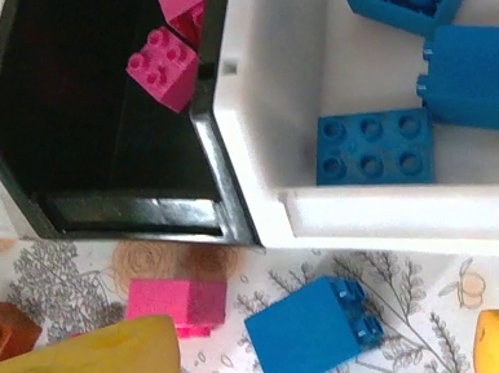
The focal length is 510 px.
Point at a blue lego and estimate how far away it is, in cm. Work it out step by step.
Position in the image: (310, 334)
Edges: (258, 361), (366, 301)
Span in the image = √((366 - 258)² + (361 - 301)²) = 124 px
True span ≈ 4.9 cm
Depth = focal length × true span / span in the image = 510 × 4.9 / 124 = 20.2 cm
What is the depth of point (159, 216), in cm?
21.8
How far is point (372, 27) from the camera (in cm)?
24.8
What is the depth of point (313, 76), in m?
0.237
